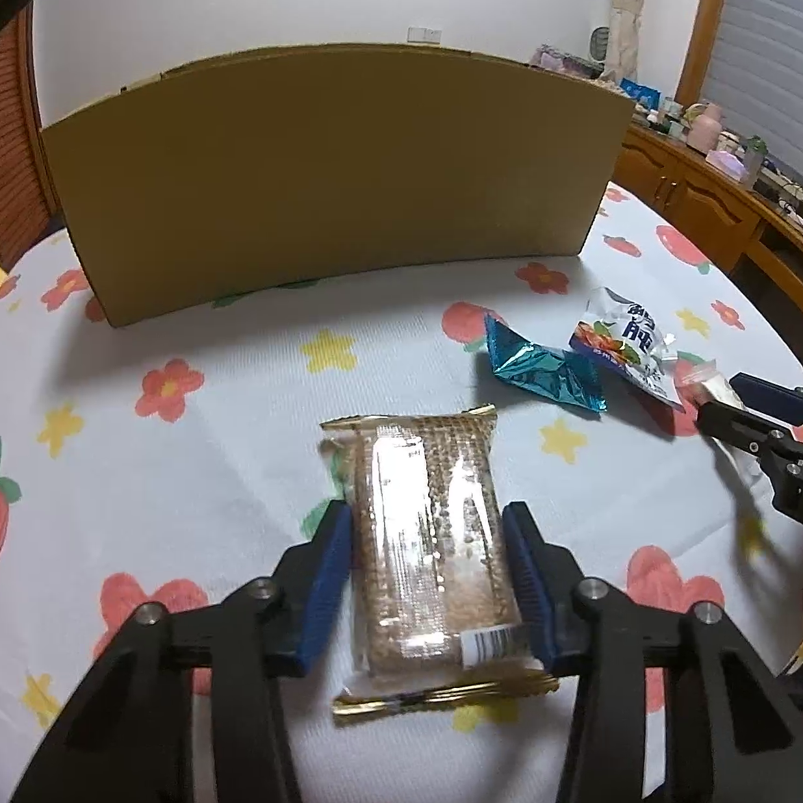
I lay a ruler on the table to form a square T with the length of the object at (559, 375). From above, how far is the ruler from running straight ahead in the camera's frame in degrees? 8
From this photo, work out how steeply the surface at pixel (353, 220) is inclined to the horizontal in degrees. 86
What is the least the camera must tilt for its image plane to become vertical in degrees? 52
